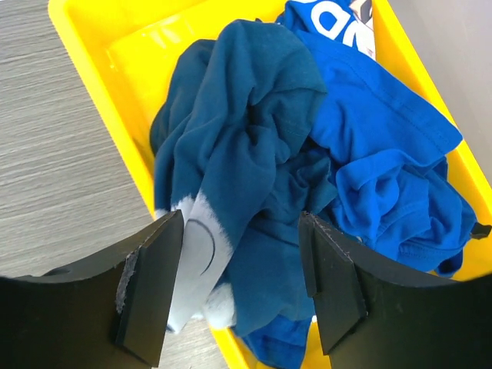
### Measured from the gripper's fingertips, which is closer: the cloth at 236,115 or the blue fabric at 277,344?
The cloth

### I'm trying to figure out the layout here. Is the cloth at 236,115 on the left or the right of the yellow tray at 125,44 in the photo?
Right

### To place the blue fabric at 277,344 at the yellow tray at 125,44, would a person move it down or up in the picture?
Up

